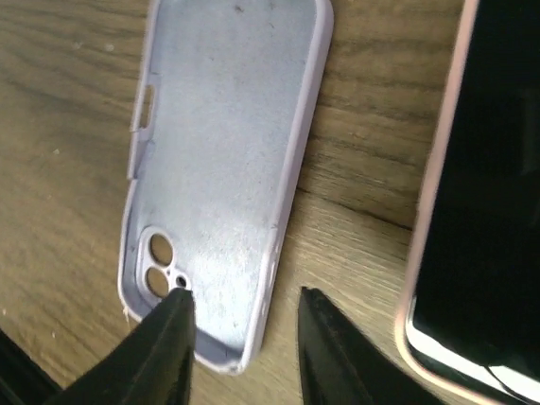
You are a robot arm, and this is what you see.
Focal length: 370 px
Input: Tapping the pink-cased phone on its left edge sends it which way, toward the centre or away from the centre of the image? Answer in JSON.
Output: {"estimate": "away from the centre"}
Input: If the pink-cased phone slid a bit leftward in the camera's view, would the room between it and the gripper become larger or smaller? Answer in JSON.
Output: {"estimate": "smaller"}
